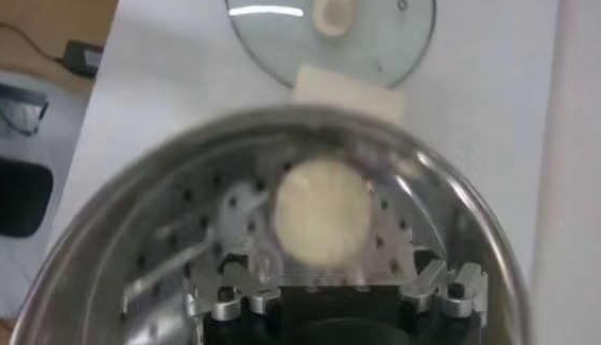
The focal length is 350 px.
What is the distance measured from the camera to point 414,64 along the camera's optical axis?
0.448 meters

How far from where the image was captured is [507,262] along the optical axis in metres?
0.218

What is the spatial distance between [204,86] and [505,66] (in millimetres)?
397

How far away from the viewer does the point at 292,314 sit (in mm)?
149

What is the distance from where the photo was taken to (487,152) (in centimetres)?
44.8

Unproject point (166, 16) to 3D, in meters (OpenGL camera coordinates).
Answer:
(-0.157, 0.183, -0.415)

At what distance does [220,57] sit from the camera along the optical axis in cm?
41.7

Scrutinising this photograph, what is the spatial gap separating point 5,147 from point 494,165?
1007mm

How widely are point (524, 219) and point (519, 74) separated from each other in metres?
0.196

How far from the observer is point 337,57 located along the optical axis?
17.15 inches

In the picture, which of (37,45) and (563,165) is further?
(37,45)

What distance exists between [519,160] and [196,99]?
417 millimetres

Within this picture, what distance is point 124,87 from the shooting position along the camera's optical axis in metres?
0.401

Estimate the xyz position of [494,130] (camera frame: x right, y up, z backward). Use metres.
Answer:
(0.256, 0.056, -0.452)

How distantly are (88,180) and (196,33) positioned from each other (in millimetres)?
205

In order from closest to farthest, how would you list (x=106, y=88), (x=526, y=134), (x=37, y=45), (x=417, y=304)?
(x=417, y=304), (x=106, y=88), (x=526, y=134), (x=37, y=45)

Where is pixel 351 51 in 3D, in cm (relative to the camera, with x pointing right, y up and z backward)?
(6.5, 15.2, -43.9)

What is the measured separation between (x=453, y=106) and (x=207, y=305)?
0.408 m

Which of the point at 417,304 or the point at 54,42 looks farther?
the point at 54,42

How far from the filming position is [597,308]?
0.447 m

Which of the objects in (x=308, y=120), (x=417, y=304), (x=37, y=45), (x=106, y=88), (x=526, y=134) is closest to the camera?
(x=417, y=304)

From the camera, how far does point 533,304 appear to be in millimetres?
437
